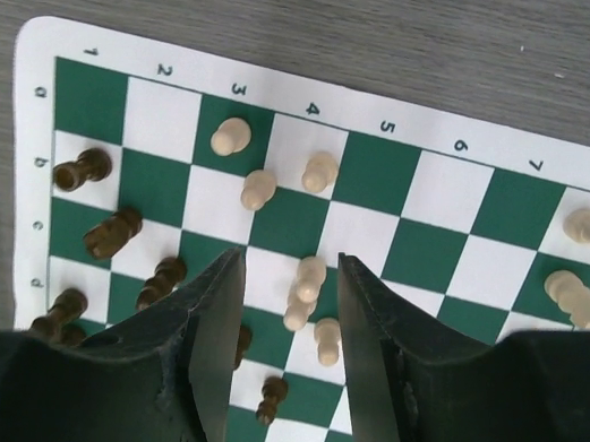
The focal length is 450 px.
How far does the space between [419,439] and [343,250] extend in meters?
0.176

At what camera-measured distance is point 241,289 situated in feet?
0.475

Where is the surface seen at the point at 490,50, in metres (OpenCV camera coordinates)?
(0.089, -0.078, 0.198)

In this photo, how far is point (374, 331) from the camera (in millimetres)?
82

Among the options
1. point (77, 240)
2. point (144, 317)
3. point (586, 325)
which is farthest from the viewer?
point (77, 240)

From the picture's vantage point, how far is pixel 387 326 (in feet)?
0.276

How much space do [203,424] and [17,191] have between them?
0.694ft

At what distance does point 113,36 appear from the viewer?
20.8cm

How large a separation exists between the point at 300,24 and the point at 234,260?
12.4 centimetres

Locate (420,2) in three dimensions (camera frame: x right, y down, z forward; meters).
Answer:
(0.056, -0.097, 0.193)

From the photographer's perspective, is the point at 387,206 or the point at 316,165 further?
the point at 387,206

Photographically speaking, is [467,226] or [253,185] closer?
[253,185]

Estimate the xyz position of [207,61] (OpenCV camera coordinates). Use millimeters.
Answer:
(-41, -76, 208)

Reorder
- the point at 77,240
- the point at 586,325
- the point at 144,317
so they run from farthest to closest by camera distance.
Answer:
the point at 77,240 > the point at 586,325 > the point at 144,317

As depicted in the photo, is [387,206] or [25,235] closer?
[387,206]

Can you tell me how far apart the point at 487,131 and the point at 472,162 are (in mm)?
16

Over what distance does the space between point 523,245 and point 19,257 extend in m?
0.279

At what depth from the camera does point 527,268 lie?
0.761ft

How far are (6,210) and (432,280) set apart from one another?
23.9 centimetres

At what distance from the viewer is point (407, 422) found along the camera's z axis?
2.41 inches

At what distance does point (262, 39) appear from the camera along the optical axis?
0.670 feet

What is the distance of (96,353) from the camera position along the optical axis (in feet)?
0.221

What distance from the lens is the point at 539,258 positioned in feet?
0.753
